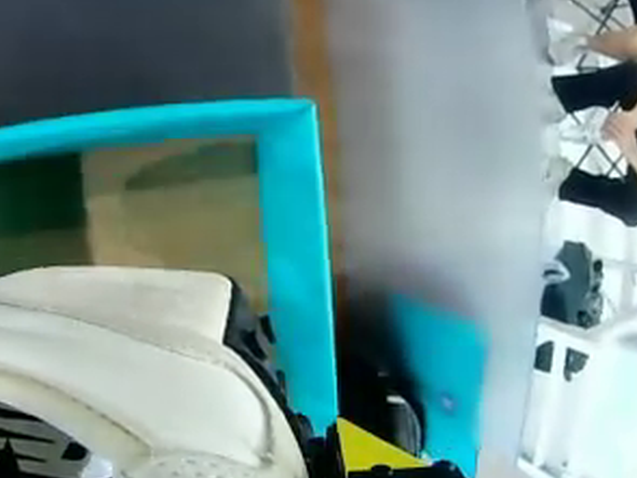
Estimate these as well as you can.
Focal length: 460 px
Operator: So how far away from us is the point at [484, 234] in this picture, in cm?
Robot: Approx. 79.3 centimeters
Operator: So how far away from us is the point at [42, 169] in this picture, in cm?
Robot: Approx. 35.0 centimeters
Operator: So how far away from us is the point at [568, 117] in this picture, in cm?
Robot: Approx. 156.1 centimeters
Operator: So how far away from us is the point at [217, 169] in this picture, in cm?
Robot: Approx. 41.6 centimeters
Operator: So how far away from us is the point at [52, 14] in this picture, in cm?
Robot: Approx. 33.8 centimeters
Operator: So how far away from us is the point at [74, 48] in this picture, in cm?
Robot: Approx. 35.3 centimeters
